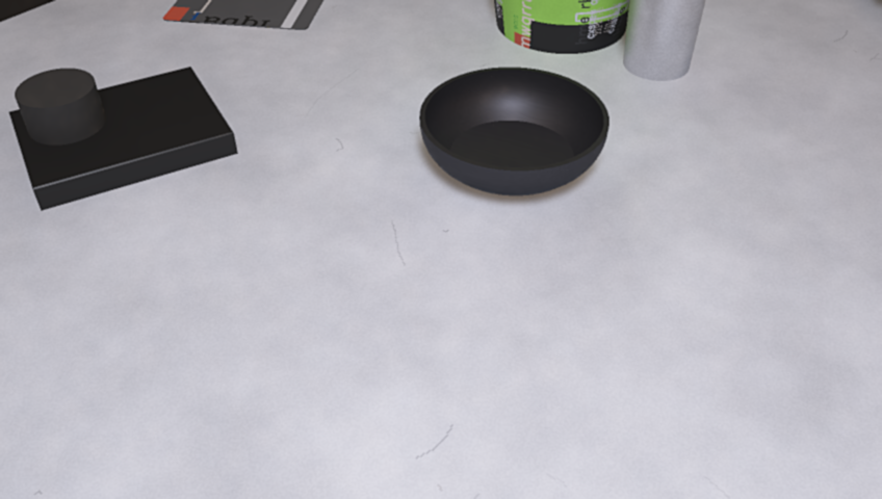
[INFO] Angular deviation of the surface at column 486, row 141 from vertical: 90°
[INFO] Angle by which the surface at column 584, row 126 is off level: 56°
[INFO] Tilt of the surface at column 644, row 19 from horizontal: 88°
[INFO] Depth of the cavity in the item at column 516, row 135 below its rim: 21 mm
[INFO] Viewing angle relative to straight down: 49°
